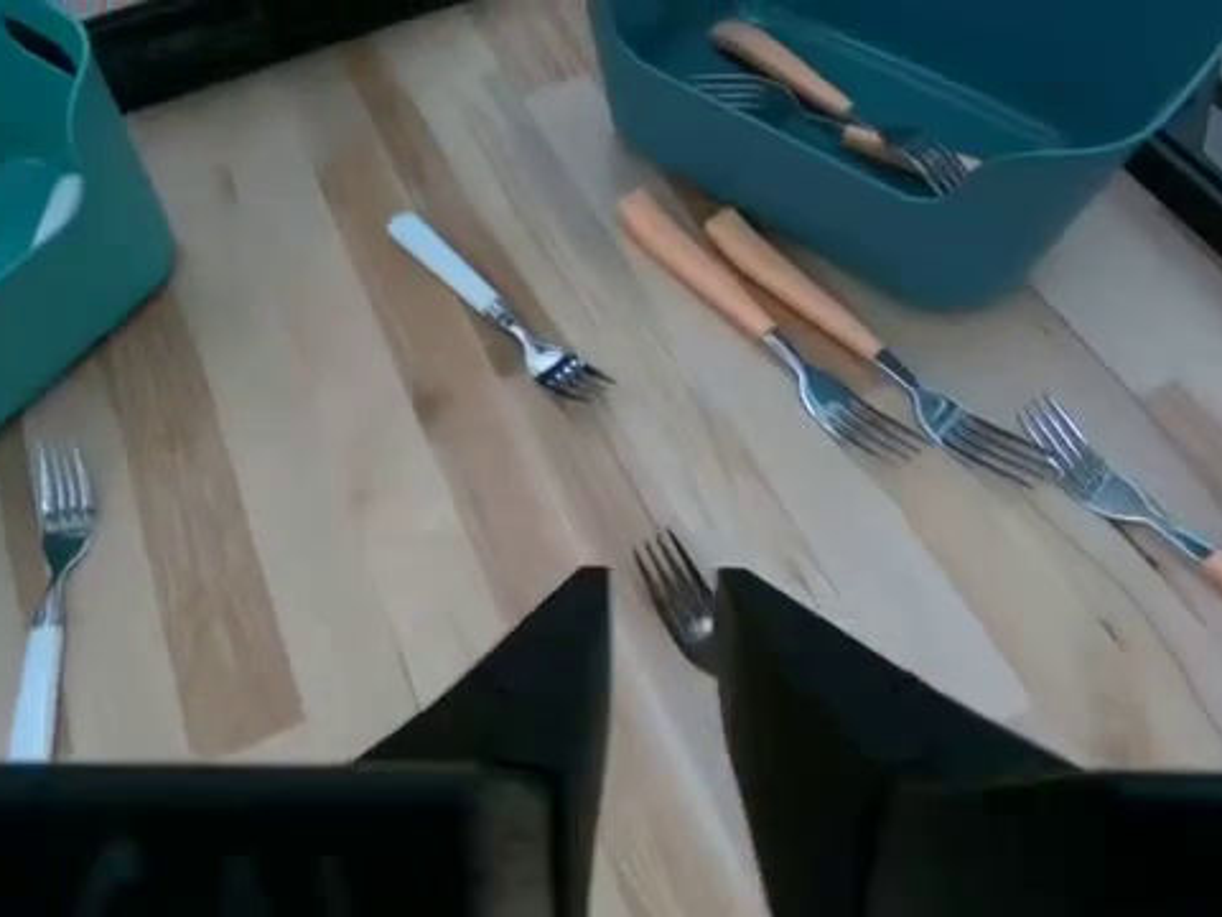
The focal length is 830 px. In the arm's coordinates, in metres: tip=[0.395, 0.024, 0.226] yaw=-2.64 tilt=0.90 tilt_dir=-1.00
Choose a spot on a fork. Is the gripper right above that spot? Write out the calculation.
Fork: pixel (673, 592)
Going straight down, the gripper lands at: (665, 824)
Offset right in the image ≈ 0.008 m
Offset up in the image ≈ 0.089 m
Image right, in the arm's axes = (cos(yaw), sin(yaw)) = (cos(-2.64), sin(-2.64)) = (-0.877, -0.481)
Image up, in the arm's axes = (-sin(yaw), cos(yaw)) = (0.481, -0.877)
Move = offset right × image right + offset up × image up = 0.008 × (-0.877, -0.481) + 0.089 × (0.481, -0.877) = (0.036, -0.082) m
Goal = tip + move = (0.395, 0.024) + (0.036, -0.082) = (0.431, -0.058) m
Length of the move = √(0.036² + (-0.082)²) = 0.090 m
Lined up (within 0.02 m)? 0.090 ≥ 0.02, so no
